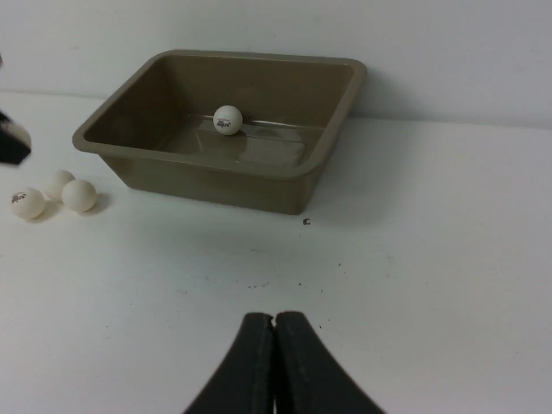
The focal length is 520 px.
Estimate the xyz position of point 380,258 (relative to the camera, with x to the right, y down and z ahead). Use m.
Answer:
(0.106, 0.052, 0.530)

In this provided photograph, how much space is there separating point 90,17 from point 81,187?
28.7 centimetres

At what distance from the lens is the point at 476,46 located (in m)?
0.607

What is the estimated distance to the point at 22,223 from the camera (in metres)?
0.646

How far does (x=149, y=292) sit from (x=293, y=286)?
0.496 ft

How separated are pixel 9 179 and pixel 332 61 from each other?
18.44 inches

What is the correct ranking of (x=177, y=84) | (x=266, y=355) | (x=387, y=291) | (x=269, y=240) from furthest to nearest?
(x=177, y=84)
(x=269, y=240)
(x=387, y=291)
(x=266, y=355)

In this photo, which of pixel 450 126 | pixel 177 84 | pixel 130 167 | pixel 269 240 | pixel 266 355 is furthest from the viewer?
pixel 177 84

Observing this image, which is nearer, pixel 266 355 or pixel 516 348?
pixel 266 355

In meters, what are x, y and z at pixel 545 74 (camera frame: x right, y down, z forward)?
(0.303, -0.149, 0.605)

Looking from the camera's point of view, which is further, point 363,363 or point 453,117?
point 453,117

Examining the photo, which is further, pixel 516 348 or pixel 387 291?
pixel 387 291

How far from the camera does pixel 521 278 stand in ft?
1.617

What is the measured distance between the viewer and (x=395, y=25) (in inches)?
24.35

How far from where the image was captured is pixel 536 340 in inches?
17.58

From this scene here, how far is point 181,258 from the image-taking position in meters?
0.566

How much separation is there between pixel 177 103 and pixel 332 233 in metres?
0.341

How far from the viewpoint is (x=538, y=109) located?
63.7 cm

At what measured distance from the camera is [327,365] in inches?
3.54

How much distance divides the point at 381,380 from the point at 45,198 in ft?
1.592

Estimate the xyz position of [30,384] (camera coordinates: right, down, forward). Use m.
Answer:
(-0.228, 0.166, 0.476)

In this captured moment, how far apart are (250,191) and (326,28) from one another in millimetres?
234

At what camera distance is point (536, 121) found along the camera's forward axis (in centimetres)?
64.7
